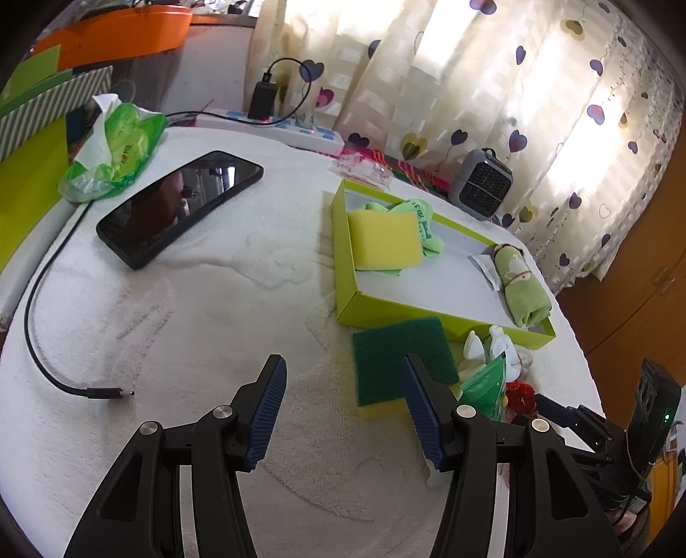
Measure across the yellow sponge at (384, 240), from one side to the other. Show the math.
True size ≈ 4.5 cm
Edge pixels: (384, 212), (386, 269)
Size in pixels = sqrt((386 - 384)^2 + (269 - 212)^2) = 57 px
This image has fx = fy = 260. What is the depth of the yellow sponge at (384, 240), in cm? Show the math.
Depth = focal length * true size / size in pixels = 260 * 4.5 / 57 = 20.5 cm
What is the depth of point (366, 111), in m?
0.42
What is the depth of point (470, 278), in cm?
28.7
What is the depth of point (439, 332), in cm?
14.2
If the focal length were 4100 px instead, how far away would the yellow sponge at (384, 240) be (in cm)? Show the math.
Depth = focal length * true size / size in pixels = 4100 * 4.5 / 57 = 323.7 cm
